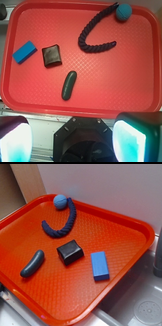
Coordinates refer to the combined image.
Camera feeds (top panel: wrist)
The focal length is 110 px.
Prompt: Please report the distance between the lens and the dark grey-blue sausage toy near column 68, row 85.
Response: Roughly 26.8cm.

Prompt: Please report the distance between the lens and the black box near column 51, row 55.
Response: Roughly 28.1cm.

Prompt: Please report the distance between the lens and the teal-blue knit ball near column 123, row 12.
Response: Roughly 27.1cm.

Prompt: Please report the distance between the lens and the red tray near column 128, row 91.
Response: Roughly 28.2cm.

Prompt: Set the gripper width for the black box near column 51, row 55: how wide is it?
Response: That'd be about 4.4cm.

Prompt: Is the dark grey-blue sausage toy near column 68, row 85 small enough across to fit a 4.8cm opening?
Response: Yes

